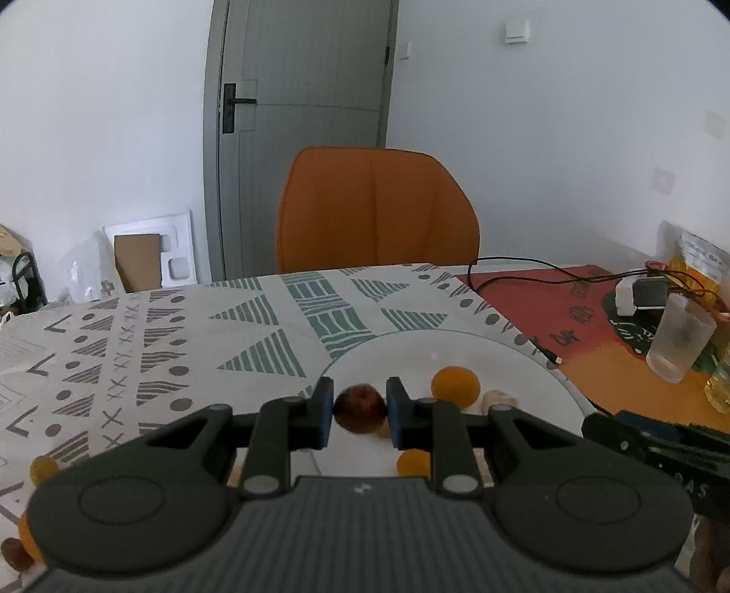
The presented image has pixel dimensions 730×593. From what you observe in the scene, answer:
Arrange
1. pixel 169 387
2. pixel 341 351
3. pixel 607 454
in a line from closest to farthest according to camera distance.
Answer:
1. pixel 607 454
2. pixel 169 387
3. pixel 341 351

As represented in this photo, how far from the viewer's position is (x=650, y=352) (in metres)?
0.345

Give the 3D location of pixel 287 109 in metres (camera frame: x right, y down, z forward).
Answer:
(-0.346, -0.901, 1.348)

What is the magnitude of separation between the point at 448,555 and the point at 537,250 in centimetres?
101.9

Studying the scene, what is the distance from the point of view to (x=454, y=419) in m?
0.091

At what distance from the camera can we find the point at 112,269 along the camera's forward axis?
1.245 meters

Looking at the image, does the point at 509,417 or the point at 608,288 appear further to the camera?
the point at 608,288

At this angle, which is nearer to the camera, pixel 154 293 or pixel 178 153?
pixel 154 293

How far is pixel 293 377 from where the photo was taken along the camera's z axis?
28.5 centimetres

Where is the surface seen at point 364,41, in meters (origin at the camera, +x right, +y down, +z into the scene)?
(0.011, -1.295, 1.295)

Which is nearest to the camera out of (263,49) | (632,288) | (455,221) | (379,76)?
(632,288)

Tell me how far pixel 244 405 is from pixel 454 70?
52.65 inches

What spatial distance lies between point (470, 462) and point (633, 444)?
0.140 meters

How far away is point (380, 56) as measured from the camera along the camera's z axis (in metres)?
1.364

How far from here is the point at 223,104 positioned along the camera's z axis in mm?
1222

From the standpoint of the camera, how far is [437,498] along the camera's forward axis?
0.055 metres

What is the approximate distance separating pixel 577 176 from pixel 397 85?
1.088 m

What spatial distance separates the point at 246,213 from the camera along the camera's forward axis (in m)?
1.518

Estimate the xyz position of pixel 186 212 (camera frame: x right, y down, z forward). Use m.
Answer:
(-0.821, -0.431, 1.389)

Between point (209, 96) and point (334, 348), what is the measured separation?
143.4 cm

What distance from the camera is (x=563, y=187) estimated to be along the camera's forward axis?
768 millimetres

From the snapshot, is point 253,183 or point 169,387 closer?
point 169,387

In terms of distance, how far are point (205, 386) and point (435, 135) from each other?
1.316 metres
